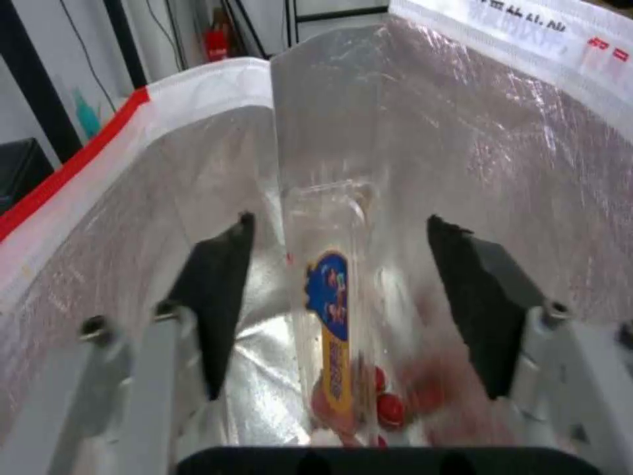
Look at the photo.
| camera depth of the surface at <133, 61> | 1.134 m. |
| camera depth of the surface at <6, 50> | 0.540 m. |
| camera depth of the surface at <241, 37> | 2.141 m. |
| camera depth of the surface at <180, 31> | 1.630 m. |
